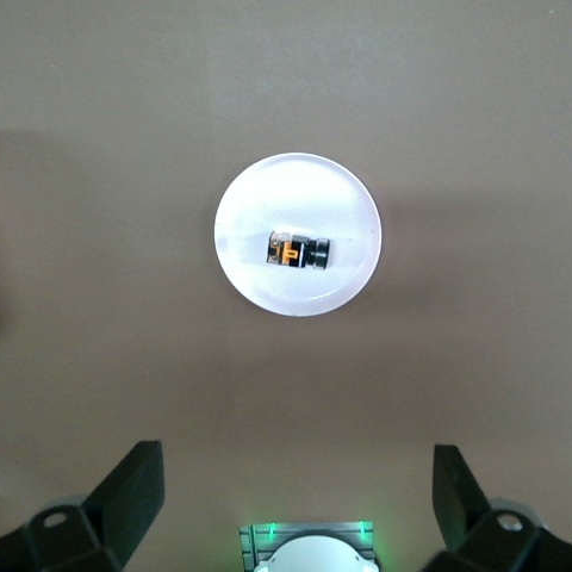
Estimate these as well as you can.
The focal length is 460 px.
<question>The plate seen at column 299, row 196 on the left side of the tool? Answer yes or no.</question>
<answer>Yes</answer>
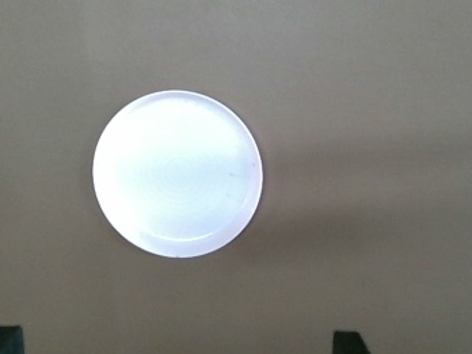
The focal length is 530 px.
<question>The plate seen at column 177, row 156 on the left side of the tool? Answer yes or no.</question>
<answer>Yes</answer>
